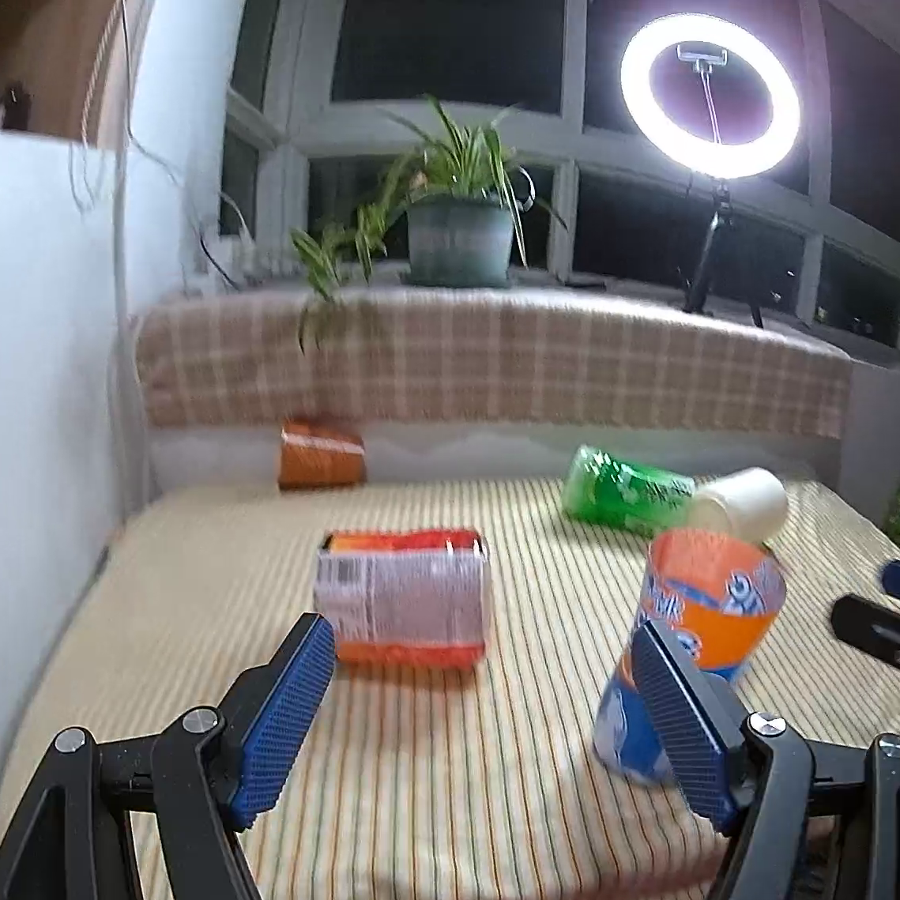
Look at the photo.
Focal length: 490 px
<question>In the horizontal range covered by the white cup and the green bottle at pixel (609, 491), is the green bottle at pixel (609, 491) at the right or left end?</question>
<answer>Left</answer>
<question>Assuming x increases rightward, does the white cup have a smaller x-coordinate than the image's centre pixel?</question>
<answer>No</answer>
